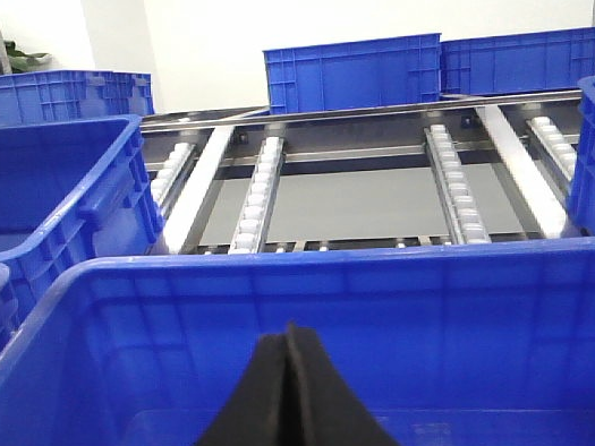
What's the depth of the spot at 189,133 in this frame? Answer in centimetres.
108.5
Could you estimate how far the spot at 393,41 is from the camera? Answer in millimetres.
1395
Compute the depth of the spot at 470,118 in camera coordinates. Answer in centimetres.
104.6
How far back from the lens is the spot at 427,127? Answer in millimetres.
1056
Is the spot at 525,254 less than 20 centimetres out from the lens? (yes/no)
no
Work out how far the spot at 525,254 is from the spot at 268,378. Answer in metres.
0.340
